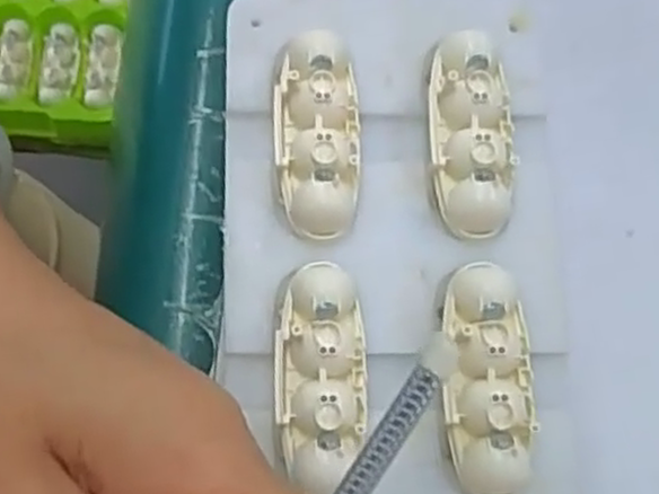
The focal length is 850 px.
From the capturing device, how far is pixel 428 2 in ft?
0.922

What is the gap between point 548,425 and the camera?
0.786 feet

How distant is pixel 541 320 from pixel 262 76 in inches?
4.34

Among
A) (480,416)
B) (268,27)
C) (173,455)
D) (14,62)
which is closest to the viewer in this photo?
(173,455)

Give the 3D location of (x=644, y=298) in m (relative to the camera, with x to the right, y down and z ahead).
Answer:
(0.099, 0.016, 0.272)

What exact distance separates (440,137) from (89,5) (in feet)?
1.266

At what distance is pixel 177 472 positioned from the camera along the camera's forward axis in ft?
0.519

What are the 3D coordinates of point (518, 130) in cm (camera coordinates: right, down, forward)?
(5.8, -3.6, 26.4)

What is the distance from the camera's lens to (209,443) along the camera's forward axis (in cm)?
16.0

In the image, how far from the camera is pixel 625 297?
27.0 cm

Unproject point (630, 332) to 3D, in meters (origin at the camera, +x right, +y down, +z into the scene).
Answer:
(0.092, 0.026, 0.266)

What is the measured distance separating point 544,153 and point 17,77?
1.353 feet

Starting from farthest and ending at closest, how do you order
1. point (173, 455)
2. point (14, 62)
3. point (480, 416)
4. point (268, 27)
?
point (14, 62), point (268, 27), point (480, 416), point (173, 455)

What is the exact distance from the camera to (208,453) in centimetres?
15.9

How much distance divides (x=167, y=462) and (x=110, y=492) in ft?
0.051

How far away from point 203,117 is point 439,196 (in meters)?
0.082

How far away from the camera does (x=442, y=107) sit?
0.839ft

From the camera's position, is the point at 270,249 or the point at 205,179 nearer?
the point at 270,249

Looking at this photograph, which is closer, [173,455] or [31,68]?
[173,455]

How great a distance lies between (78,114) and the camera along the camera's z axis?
0.543 meters

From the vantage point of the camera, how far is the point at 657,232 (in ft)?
0.915

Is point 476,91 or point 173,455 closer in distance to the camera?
point 173,455

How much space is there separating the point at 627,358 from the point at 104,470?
0.555 ft
